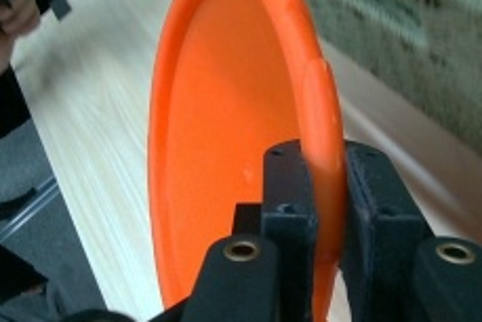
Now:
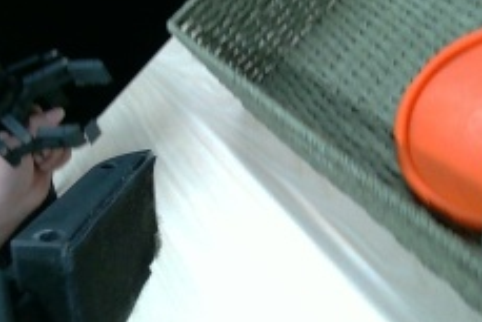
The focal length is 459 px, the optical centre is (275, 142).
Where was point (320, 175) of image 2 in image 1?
[345, 58]
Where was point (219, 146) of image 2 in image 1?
hidden
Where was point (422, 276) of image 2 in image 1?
[462, 161]
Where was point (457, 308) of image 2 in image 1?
out of view
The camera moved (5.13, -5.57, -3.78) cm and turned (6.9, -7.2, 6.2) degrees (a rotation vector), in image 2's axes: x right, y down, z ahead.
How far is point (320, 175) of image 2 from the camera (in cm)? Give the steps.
Match in image 1: (345, 58)
Lens distortion: small
With the camera's turn undone = (345, 58) rotated by (-6.9, 7.2, -6.2) degrees = (397, 102)
Shift in x = 397 - 320 = 77 px
Pixels from centre = 397 - 275 = 122 px
Depth = (focal length * move right - pixels from centre * move ahead) / shift = (459 * 5.13 - 122 * (-3.78)) / 77 = (2354.67 - (-461.16)) / 77 = 2815.83 / 77 = 36.6 cm
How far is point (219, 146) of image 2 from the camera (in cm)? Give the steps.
Match in image 1: hidden, so can't triangulate
Estimated depth ≈ 46.0 cm
